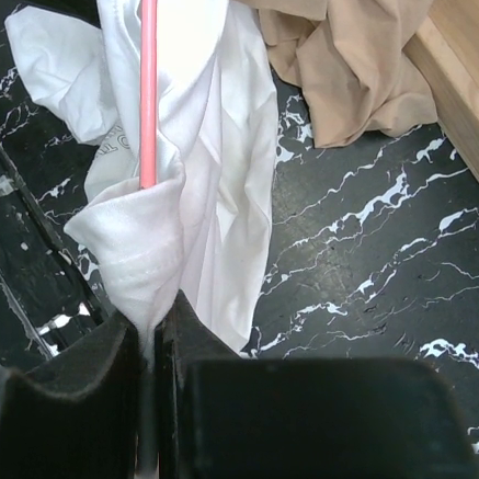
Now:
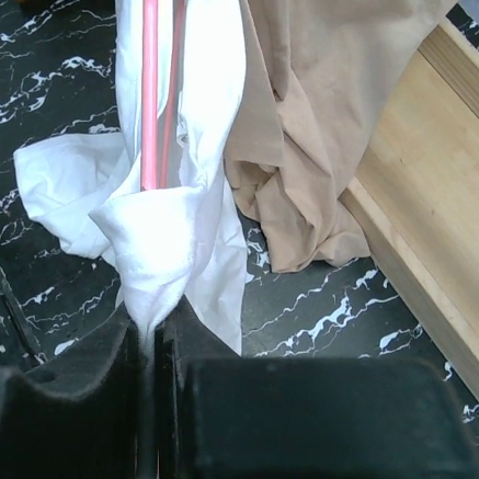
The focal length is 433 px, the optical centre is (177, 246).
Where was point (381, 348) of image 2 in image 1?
[441, 230]
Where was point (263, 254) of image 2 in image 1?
[305, 127]
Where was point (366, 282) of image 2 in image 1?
[429, 154]
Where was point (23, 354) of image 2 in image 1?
[47, 251]
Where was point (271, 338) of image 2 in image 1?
[313, 223]
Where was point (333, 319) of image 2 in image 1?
[386, 199]
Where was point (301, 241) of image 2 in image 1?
[352, 108]
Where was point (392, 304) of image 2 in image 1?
[460, 178]
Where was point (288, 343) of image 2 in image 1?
[332, 228]
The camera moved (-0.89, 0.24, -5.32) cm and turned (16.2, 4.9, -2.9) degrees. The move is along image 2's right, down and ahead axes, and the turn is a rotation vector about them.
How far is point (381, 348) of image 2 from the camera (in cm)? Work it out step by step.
Match in image 1: (441, 230)
Lens distortion: small
Corrected for the turn = (441, 230) rotated by (-16.2, -4.9, 2.9) degrees = (398, 365)
Shift in x = 398 - 381 = 17 px
Pixels from centre = 398 - 177 = 221 px
Depth = (focal length * move right - pixels from centre * move ahead) / shift = (433 * (-0.89) - 221 * (-5.32)) / 17 = (-385.37 - (-1175.72)) / 17 = 790.35 / 17 = 46.5 cm
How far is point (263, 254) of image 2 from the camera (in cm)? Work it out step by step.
Match in image 1: (305, 127)
Lens distortion: small
Corrected for the turn = (305, 127) rotated by (-16.2, -4.9, 2.9) degrees = (264, 259)
Shift in y = 259 - 254 = 5 px, too small to triangulate
Depth by eye: about 50.5 cm
